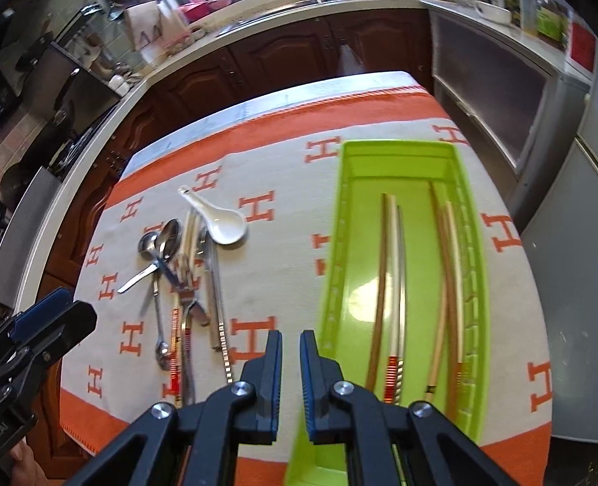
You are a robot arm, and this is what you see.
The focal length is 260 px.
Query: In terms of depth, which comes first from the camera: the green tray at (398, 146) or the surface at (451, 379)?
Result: surface at (451, 379)
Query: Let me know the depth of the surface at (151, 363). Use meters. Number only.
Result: 0.230
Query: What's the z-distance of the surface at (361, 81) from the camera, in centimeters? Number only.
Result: 40.3
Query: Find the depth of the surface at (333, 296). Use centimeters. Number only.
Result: 18.5
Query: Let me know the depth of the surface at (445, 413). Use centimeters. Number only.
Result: 13.5
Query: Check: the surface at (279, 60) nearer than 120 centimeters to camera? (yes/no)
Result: Yes
